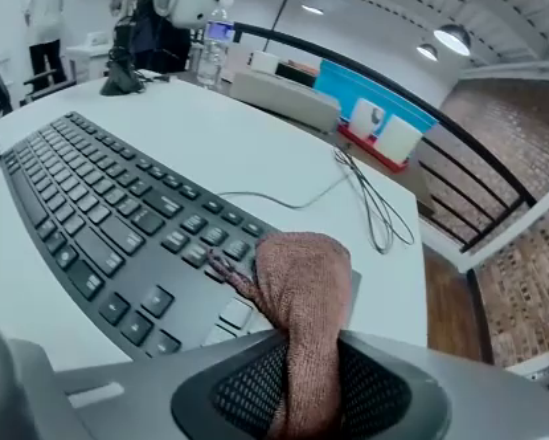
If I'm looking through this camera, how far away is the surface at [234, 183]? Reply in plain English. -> The depth of the surface at [234, 183] is 21.8 centimetres.
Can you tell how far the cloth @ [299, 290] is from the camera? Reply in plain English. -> The cloth @ [299, 290] appears at a camera distance of 10.8 centimetres.
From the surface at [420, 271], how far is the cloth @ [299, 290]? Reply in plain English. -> The distance of the surface at [420, 271] from the cloth @ [299, 290] is about 18.4 centimetres.
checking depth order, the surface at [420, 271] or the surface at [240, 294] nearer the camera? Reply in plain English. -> Measured from the camera, the closer of the surface at [420, 271] and the surface at [240, 294] is the surface at [240, 294].
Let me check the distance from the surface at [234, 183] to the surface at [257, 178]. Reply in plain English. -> Between the surface at [234, 183] and the surface at [257, 178], the distance is 3.0 centimetres.
